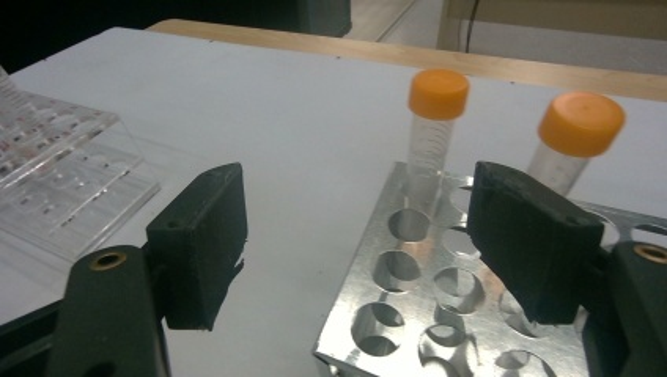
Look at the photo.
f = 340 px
In reality, the orange cap at (438, 90) is 2.0 cm wide.
From the viewpoint of this photo, the orange-capped tube at (584, 117) is 10.3 cm away.
The estimated depth of the orange cap at (438, 90) from the camera is 12.0 cm.
